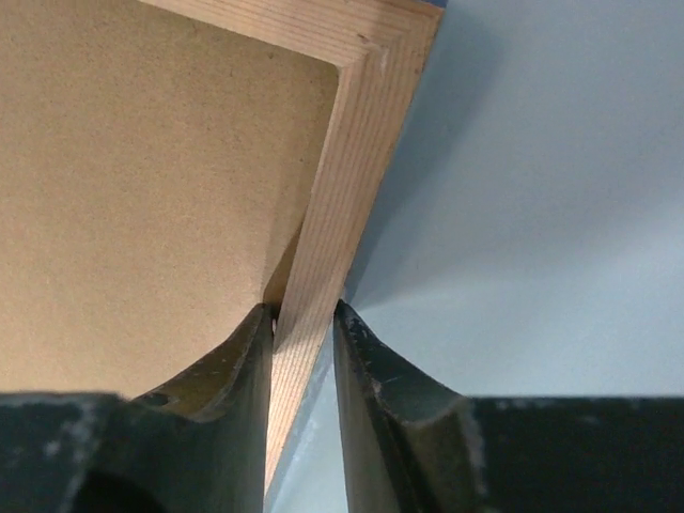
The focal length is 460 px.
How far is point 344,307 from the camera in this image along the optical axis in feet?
0.450

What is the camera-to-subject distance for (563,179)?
116 mm

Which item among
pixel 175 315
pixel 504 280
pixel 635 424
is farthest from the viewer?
pixel 175 315

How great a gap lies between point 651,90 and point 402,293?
0.080 meters

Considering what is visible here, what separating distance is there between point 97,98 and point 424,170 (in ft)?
0.298

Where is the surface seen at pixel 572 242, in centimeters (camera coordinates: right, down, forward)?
(6.0, -0.4, 12.4)

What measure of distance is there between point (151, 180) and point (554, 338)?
130 millimetres

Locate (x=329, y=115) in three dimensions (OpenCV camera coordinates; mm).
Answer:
(-3, -34, 112)

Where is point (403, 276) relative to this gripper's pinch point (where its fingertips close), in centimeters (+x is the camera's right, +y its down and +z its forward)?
(3.1, -1.2, -0.6)

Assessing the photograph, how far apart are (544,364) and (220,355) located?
10.5cm

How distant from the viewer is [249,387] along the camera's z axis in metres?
0.098

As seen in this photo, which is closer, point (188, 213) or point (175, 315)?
point (188, 213)

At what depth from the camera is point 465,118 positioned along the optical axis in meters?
0.113

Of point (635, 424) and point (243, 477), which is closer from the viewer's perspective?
point (635, 424)

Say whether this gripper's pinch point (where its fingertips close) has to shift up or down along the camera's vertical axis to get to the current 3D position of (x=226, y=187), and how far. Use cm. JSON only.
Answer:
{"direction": "up", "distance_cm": 3.8}

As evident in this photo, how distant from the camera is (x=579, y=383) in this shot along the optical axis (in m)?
0.150

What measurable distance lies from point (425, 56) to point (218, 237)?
0.079 meters

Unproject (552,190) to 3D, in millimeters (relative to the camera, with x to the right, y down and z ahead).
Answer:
(52, -16, 118)

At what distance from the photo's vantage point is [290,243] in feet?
0.449

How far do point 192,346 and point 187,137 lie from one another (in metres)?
0.085

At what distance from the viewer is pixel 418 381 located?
0.279 feet

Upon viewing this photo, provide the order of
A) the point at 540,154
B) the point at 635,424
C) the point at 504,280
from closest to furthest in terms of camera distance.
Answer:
the point at 635,424 < the point at 540,154 < the point at 504,280

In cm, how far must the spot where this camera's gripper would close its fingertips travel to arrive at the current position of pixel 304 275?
1.8

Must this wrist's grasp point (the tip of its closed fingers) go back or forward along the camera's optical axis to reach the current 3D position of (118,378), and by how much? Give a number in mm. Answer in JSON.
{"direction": "forward", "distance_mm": 47}

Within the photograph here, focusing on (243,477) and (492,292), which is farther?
(492,292)

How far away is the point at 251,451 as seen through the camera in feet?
0.349

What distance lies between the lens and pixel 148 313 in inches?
6.60
